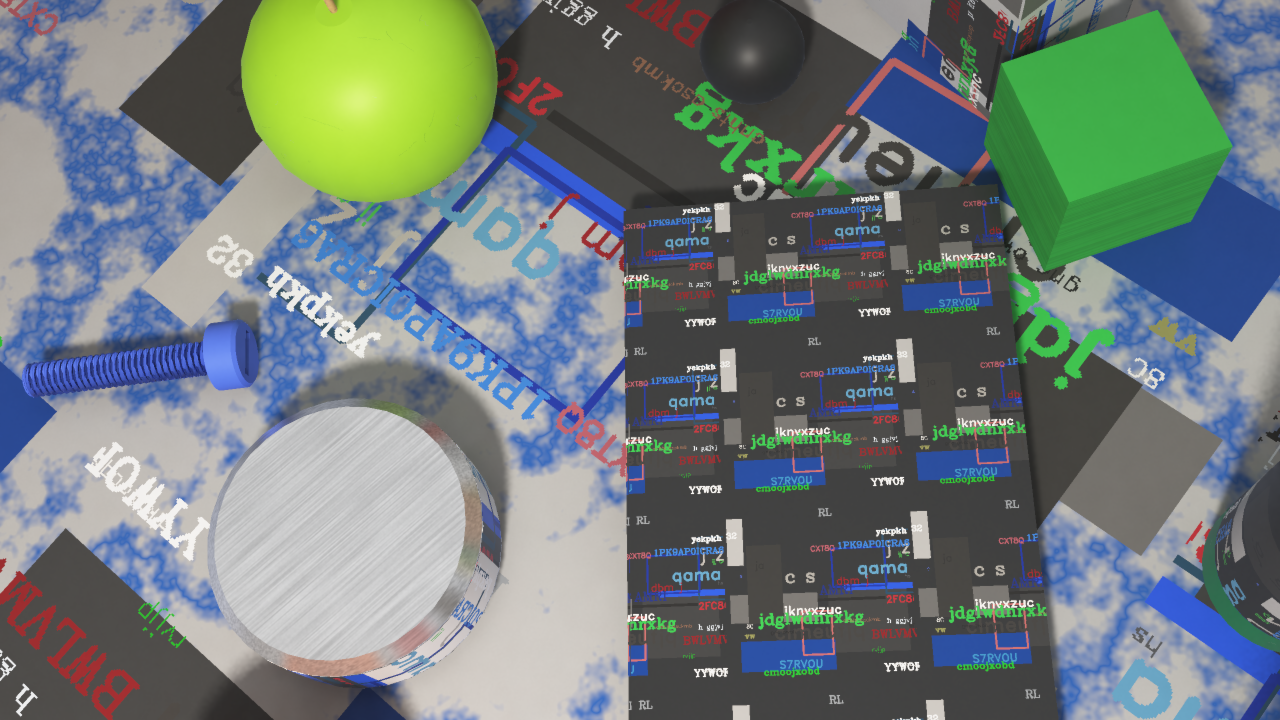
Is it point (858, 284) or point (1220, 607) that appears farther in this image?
point (858, 284)

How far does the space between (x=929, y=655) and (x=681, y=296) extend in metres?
0.135

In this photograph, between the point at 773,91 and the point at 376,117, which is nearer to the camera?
the point at 376,117

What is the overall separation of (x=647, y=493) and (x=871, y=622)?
0.253ft

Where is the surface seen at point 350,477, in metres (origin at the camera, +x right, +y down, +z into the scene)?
(-0.087, 0.035, 0.422)

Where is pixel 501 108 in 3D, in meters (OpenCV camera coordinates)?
(-0.049, -0.090, 0.501)

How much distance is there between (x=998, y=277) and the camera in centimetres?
43.9

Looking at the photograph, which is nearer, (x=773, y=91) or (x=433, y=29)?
(x=433, y=29)

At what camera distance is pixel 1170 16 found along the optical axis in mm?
480

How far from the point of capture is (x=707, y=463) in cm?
43.0

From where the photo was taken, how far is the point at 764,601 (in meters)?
0.414

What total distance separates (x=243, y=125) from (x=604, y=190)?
138mm

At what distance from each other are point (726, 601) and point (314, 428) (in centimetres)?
13.6

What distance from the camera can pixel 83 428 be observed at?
18.80 inches

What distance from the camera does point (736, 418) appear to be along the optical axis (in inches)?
17.09

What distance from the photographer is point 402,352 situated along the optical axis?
473 millimetres

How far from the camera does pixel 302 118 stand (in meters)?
0.434
